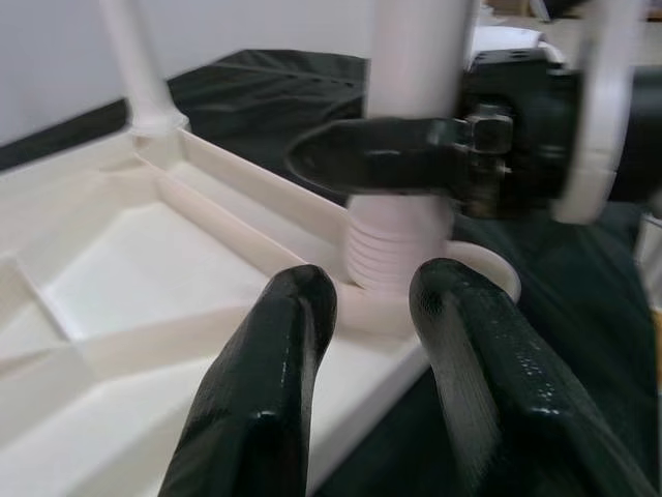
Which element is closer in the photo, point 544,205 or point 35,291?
point 544,205

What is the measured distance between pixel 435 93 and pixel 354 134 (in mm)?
31

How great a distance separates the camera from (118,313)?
0.763 ft

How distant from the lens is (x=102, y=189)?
316 millimetres

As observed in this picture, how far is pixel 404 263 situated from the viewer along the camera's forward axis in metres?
0.19

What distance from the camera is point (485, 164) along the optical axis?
13.6 cm

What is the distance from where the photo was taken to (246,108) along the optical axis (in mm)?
491

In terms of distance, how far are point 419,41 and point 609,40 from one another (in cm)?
5.4

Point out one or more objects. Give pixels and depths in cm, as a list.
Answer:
- leg (398, 250): 18.2 cm

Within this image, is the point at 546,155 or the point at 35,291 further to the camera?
the point at 35,291

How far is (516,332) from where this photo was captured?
0.07 m

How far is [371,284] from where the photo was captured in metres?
0.20

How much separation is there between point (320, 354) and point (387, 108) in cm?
9.6

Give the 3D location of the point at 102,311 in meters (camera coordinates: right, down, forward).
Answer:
(-0.132, 0.035, 0.235)

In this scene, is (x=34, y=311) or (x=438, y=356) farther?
(x=34, y=311)

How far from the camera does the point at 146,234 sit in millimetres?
285

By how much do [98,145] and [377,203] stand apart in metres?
0.28

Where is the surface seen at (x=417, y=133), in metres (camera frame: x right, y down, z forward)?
(0.026, -0.037, 0.137)
